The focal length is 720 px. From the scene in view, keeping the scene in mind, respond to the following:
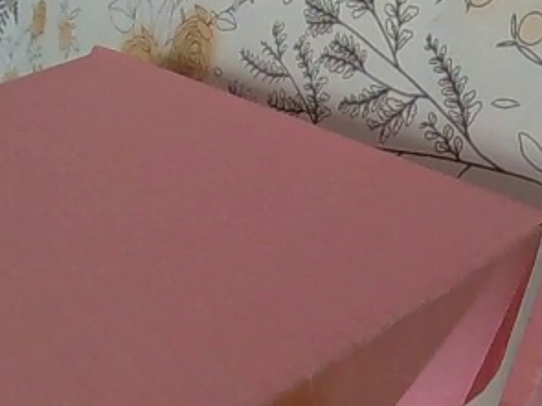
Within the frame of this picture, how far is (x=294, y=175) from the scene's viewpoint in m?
0.148

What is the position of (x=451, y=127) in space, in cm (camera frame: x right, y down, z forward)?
(4.0, -1.7, 15.7)

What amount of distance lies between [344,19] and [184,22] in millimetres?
83

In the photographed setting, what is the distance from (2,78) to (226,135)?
0.279 m

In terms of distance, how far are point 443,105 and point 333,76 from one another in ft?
0.128

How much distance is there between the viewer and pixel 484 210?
0.411 ft

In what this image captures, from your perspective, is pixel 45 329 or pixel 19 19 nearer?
pixel 45 329

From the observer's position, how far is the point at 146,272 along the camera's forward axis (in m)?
0.122

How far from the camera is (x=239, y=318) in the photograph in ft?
0.353

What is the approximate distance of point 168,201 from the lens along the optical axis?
0.473 ft

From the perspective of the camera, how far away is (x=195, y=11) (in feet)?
0.807

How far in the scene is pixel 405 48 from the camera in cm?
16.9

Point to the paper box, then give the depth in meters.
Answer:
(57, 313), 0.113 meters

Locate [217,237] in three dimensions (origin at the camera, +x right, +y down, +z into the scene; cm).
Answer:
(-0.9, 0.6, 12.9)

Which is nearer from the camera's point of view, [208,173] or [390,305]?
[390,305]

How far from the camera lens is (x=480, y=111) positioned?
0.496ft

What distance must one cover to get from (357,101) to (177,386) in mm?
105

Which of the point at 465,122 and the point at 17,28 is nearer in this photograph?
the point at 465,122
